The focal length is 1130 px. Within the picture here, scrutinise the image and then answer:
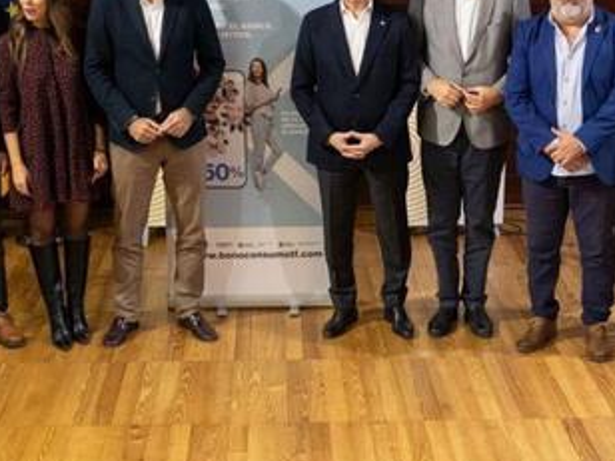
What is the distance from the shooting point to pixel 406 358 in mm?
4856

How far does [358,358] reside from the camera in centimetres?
487

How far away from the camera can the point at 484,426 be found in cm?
425

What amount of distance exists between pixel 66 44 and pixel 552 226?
7.08 feet

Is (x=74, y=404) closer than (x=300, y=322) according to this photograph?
Yes

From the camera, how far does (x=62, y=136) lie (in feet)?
15.4

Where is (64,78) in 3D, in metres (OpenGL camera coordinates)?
(-0.99, 0.62, -4.59)

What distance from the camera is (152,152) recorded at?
190 inches

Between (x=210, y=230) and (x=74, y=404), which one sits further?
(x=210, y=230)

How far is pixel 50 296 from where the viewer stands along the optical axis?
502 cm

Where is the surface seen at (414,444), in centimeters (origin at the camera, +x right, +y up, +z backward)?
(39, -78, -412)

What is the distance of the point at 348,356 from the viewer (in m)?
4.90

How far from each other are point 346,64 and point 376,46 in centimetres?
15

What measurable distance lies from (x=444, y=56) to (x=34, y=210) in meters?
1.84

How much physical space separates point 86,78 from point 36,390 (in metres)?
1.29

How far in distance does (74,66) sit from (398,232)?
1.56 m

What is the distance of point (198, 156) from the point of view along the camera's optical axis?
4.91 meters

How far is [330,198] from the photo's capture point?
4.94 m

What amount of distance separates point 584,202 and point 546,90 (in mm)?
508

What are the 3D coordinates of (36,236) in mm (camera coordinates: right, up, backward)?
(-1169, -25, -4884)
